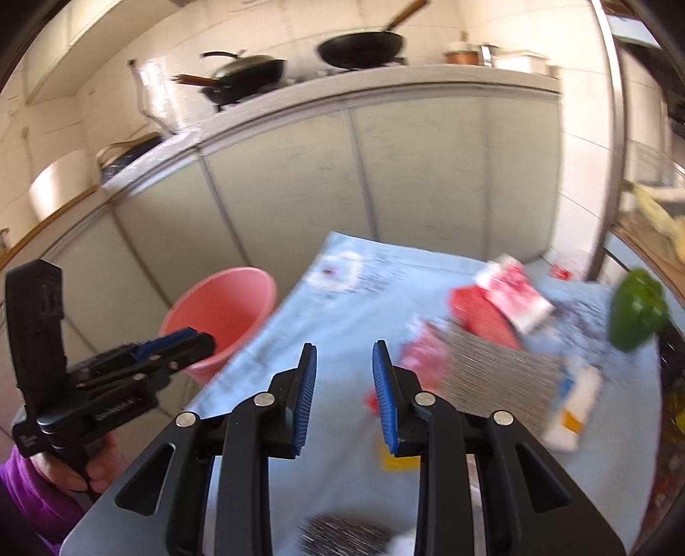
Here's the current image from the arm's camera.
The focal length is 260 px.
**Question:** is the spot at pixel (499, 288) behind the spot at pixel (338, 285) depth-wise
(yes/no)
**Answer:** No.

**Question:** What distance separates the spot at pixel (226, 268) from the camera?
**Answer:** 775 mm.

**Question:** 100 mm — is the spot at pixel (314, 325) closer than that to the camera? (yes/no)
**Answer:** No.

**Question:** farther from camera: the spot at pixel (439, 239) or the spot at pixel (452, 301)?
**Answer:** The spot at pixel (439, 239).

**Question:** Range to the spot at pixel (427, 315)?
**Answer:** 296 mm.

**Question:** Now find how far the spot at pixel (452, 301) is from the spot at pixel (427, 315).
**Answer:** 34 mm.

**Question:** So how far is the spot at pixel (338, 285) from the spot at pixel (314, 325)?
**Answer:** 75 mm.

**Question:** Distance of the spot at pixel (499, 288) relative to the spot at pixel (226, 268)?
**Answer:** 754 mm.

